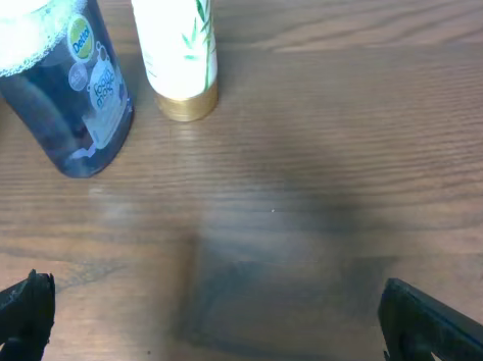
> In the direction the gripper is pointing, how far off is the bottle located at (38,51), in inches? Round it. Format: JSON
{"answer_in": 4}
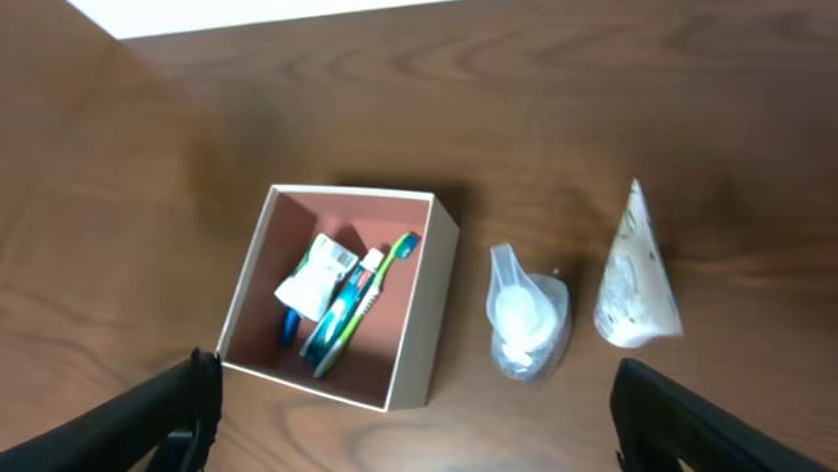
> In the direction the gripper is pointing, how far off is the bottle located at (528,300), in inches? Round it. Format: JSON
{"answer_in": 6}
